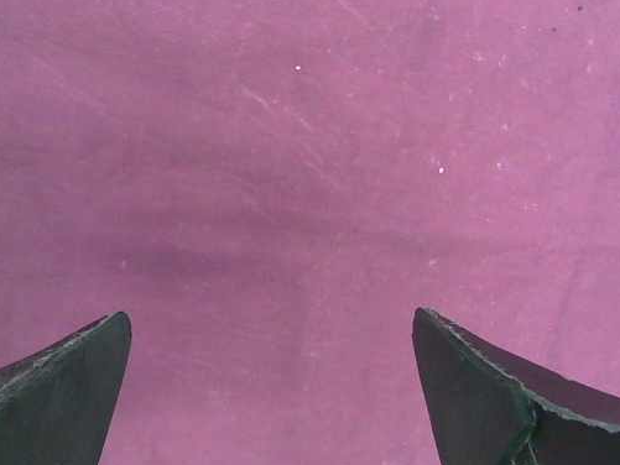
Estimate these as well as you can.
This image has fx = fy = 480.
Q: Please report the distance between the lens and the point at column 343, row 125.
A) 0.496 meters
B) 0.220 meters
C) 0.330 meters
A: B
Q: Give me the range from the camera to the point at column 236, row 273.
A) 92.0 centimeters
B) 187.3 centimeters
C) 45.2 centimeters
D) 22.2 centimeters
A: D
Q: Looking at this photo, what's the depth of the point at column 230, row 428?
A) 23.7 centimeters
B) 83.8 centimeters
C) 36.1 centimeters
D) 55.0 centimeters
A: A
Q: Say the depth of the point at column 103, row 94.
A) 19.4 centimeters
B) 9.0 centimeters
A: A
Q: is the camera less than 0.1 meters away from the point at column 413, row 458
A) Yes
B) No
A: B
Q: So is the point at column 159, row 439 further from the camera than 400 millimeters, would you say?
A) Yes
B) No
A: B
